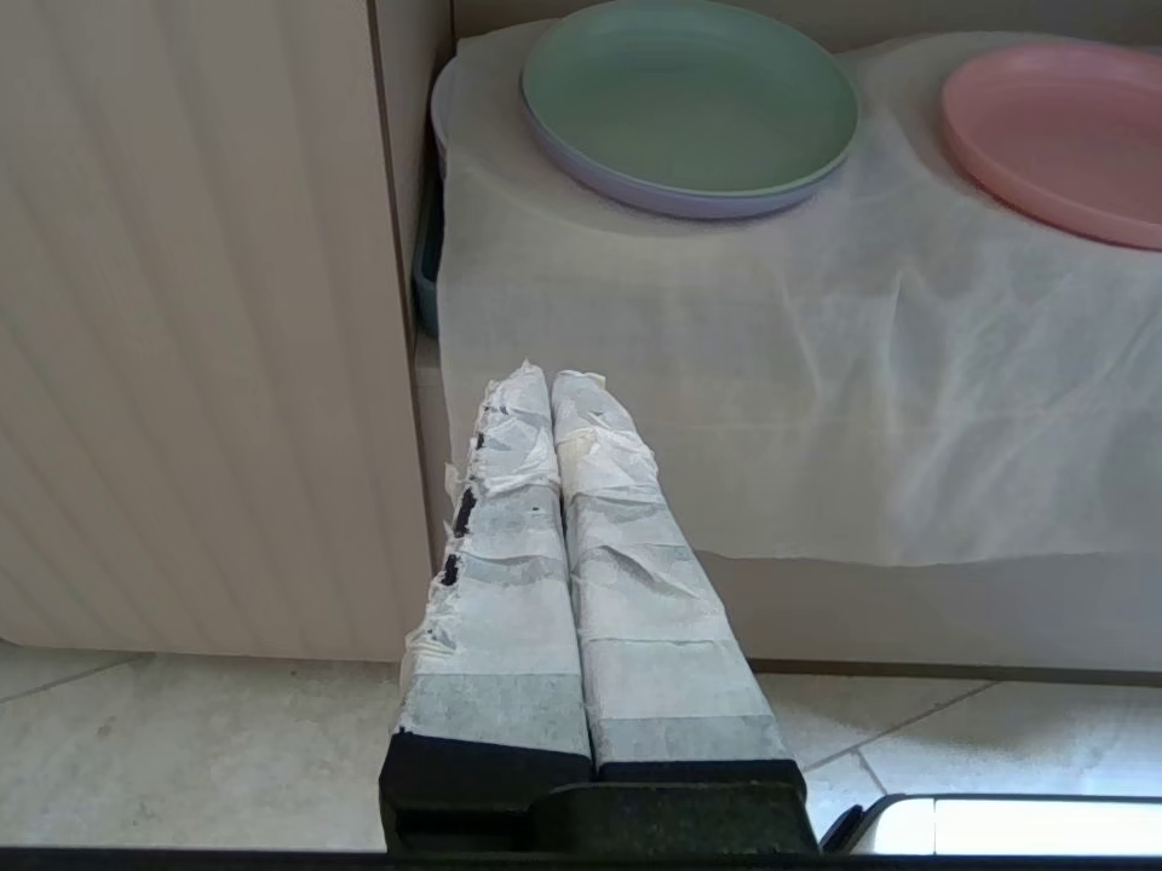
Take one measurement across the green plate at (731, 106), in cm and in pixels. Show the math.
Real size ≈ 19.8 cm
Edge pixels: (529, 57), (852, 135)
Size in the image = √((852 − 529)² + (135 − 57)²) = 332 px
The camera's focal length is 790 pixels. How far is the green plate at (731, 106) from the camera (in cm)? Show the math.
Distance from the camera = focal length × real size / size in the image = 790 × 19.8 / 332 = 47.1 cm
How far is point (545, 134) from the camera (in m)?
0.44
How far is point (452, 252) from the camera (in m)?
0.42
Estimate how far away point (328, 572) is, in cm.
58.9
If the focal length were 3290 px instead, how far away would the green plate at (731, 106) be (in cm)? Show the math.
Distance from the camera = focal length × real size / size in the image = 3290 × 19.8 / 332 = 196.2 cm
